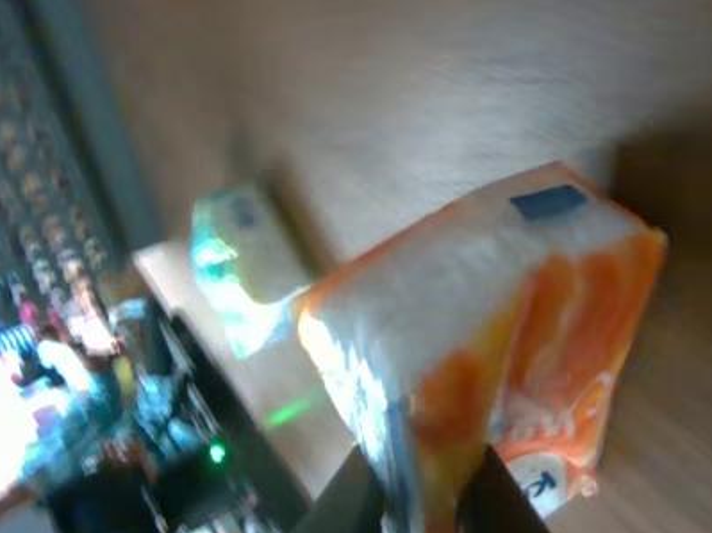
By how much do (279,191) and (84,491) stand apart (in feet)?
1.196

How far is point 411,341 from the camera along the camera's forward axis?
0.072 m

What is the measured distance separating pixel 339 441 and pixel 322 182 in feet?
0.535

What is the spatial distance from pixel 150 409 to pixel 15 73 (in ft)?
1.077

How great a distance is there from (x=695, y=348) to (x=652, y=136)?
36mm

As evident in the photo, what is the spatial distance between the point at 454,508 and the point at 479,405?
0.050 ft

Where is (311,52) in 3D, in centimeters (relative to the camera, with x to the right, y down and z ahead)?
(-1.2, -6.2, 16.8)

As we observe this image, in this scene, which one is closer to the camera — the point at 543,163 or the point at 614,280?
the point at 614,280

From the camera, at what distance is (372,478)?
3.15 inches

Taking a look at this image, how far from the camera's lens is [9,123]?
429mm

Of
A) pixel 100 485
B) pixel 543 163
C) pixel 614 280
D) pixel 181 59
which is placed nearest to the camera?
pixel 614 280

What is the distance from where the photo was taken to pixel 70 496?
47.3cm

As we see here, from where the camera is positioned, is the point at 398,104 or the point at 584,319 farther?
the point at 398,104

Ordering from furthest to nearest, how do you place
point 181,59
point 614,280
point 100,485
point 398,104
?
point 100,485 > point 181,59 > point 398,104 > point 614,280

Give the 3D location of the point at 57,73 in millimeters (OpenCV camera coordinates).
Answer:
(-211, -138, 436)

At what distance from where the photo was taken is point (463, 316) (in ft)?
0.236

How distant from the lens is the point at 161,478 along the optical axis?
0.505 metres

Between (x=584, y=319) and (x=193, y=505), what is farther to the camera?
(x=193, y=505)

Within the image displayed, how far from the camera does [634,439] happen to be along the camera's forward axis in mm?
111

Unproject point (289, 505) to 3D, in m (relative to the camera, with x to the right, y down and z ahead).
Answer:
(-0.052, 0.196, 0.485)

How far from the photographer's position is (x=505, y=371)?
0.076m

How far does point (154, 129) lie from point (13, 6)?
0.393 feet

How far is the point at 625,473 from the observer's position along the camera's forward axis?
0.118 metres
